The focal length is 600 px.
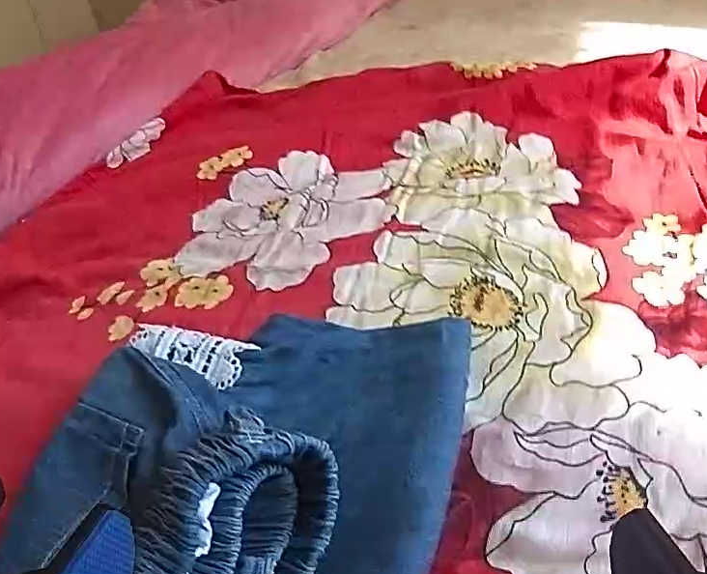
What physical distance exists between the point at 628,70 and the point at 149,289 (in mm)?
425

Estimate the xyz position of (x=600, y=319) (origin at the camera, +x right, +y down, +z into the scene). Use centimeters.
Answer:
(12.5, 1.5, 28.2)

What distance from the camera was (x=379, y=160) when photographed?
1.540 feet

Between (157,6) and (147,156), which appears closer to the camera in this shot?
(147,156)

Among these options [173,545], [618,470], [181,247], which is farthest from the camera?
[181,247]

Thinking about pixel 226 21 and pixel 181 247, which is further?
pixel 226 21

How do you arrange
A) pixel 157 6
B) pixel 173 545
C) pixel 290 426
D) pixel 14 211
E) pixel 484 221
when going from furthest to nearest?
pixel 157 6 → pixel 14 211 → pixel 484 221 → pixel 290 426 → pixel 173 545

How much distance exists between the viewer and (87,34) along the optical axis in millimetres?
2672

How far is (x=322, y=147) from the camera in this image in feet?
1.594

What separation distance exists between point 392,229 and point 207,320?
129 millimetres

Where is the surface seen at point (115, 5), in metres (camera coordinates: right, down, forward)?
(-1.198, -1.449, 2.595)

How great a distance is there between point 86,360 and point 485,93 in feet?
1.233

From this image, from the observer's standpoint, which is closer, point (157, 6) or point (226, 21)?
point (226, 21)

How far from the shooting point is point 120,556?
0.101 m

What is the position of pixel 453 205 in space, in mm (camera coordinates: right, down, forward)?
(66, -55, 391)

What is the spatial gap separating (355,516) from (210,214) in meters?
0.311

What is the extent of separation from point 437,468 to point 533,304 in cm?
12.4

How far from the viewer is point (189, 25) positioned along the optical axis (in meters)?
0.792

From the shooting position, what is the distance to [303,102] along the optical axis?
2.002 ft

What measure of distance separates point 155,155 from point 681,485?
0.631 m

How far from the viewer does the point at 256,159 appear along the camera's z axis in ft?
1.594

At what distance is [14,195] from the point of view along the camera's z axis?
61.4 cm

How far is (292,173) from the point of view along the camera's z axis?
47.4 cm
